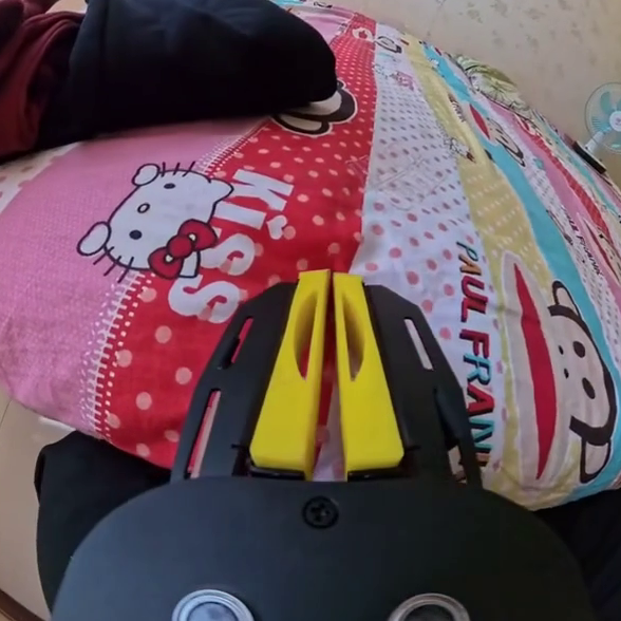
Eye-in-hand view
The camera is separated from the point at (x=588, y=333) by 22.5 centimetres.
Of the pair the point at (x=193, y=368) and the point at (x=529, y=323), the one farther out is the point at (x=529, y=323).
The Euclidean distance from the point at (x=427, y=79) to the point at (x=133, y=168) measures 71.1 centimetres.
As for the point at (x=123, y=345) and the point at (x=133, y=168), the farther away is the point at (x=133, y=168).
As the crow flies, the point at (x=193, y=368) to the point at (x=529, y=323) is 23.7 centimetres.
